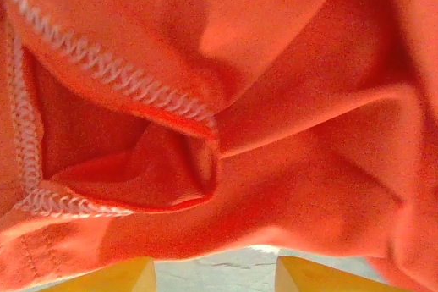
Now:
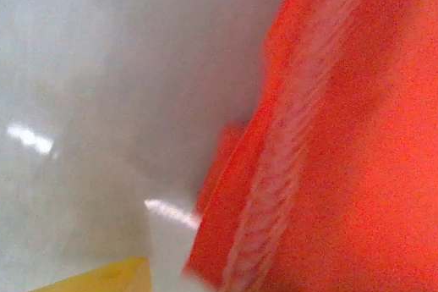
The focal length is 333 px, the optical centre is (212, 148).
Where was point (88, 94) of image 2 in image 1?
out of view
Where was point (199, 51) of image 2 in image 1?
out of view
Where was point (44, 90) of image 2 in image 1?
out of view
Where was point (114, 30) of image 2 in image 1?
out of view
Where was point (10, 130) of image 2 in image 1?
out of view
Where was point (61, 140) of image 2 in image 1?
out of view
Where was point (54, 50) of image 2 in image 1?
out of view
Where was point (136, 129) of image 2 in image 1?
out of view
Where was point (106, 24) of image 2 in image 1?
out of view
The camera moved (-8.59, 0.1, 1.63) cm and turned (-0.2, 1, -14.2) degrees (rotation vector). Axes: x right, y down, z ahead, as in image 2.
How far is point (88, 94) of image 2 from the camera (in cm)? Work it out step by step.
Match in image 1: out of view, so can't triangulate
Estimated depth ~ 7.5 cm
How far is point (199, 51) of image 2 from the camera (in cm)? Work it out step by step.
Match in image 1: out of view, so can't triangulate
Estimated depth ~ 7.5 cm
